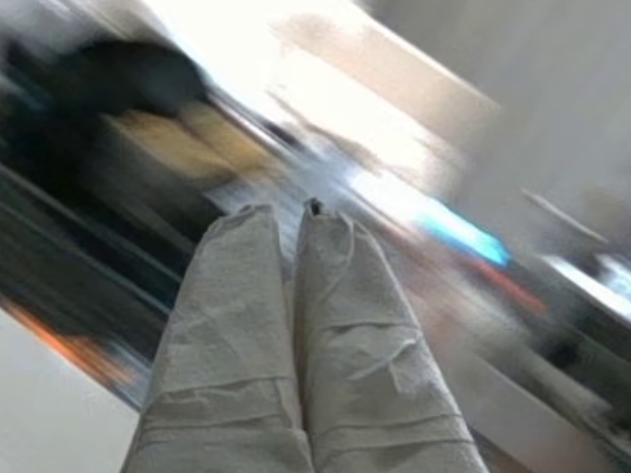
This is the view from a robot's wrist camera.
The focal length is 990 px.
please estimate depth for the surface at column 3, row 443
(in inches) Leave out the unit. Answer: 25.6
Estimate the distance from the camera to the surface at column 83, row 430. (in inches) Leave out the unit. Answer: 28.1
What's the camera depth reading for the surface at column 112, row 310 (inches)? Leave out the unit. Answer: 49.6
Verify: the surface at column 2, row 412 has smaller depth from the camera than the surface at column 17, row 178. Write 1 for yes and 0 for no. Answer: 1
How far are the surface at column 83, row 430 and the surface at column 2, row 412 from each other (inches)? Leave out the unit. Answer: 2.6
Say how far the surface at column 17, row 178 is from the surface at column 3, row 443. (in inches) Leave out the unit. Answer: 25.7
